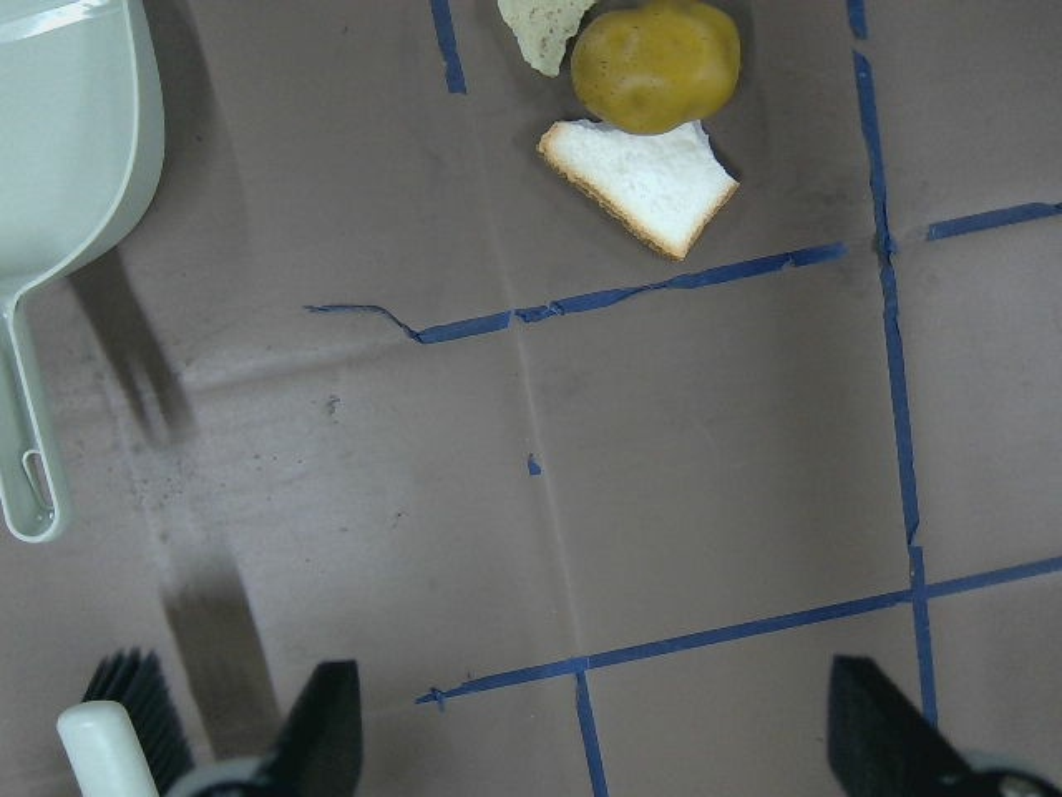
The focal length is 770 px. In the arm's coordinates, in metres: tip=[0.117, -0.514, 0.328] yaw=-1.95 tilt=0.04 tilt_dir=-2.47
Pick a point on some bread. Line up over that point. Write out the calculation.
Bread: at (661, 183)
Spot straight below the gripper: (535, 420)
Offset right in the picture ≈ 0.076 m
Offset up in the picture ≈ 0.142 m
Picture right, in the arm's axes = (cos(yaw), sin(yaw)) = (cos(-1.95), sin(-1.95)) = (-0.370, -0.929)
Picture up, in the arm's axes = (-sin(yaw), cos(yaw)) = (0.929, -0.370)
Move = offset right * picture right + offset up * picture up = 0.076 * (-0.370, -0.929) + 0.142 * (0.929, -0.370) = (0.104, -0.123) m
Target = tip + move = (0.117, -0.514) + (0.104, -0.123) = (0.221, -0.637) m
Distance to move = sqrt(0.104^2 + (-0.123)^2) = 0.161 m
Lined up before moving (within 0.02 m)? 0.161 >= 0.02, so no
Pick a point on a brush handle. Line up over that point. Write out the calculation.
Brush handle: at (97, 734)
Spot straight below the gripper: (535, 420)
Offset right in the picture ≈ -0.223 m
Offset up in the picture ≈ -0.130 m
Picture right, in the arm's axes = (cos(yaw), sin(yaw)) = (cos(-1.95), sin(-1.95)) = (-0.370, -0.929)
Picture up, in the arm's axes = (-sin(yaw), cos(yaw)) = (0.929, -0.370)
Move = offset right * picture right + offset up * picture up = -0.223 * (-0.370, -0.929) + (-0.130) * (0.929, -0.370) = (-0.038, 0.255) m
Target = tip + move = (0.117, -0.514) + (-0.038, 0.255) = (0.079, -0.259) m
Distance to move = sqrt((-0.038)^2 + 0.255^2) = 0.258 m
Lined up before moving (within 0.02 m)? 0.258 >= 0.02, so no
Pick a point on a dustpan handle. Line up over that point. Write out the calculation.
Dustpan handle: at (35, 498)
Spot straight below the gripper: (535, 420)
Offset right in the picture ≈ -0.270 m
Offset up in the picture ≈ -0.022 m
Picture right, in the arm's axes = (cos(yaw), sin(yaw)) = (cos(-1.95), sin(-1.95)) = (-0.370, -0.929)
Picture up, in the arm's axes = (-sin(yaw), cos(yaw)) = (0.929, -0.370)
Move = offset right * picture right + offset up * picture up = -0.270 * (-0.370, -0.929) + (-0.022) * (0.929, -0.370) = (0.079, 0.259) m
Target = tip + move = (0.117, -0.514) + (0.079, 0.259) = (0.196, -0.255) m
Distance to move = sqrt(0.079^2 + 0.259^2) = 0.271 m
Lined up before moving (within 0.02 m)? 0.271 >= 0.02, so no
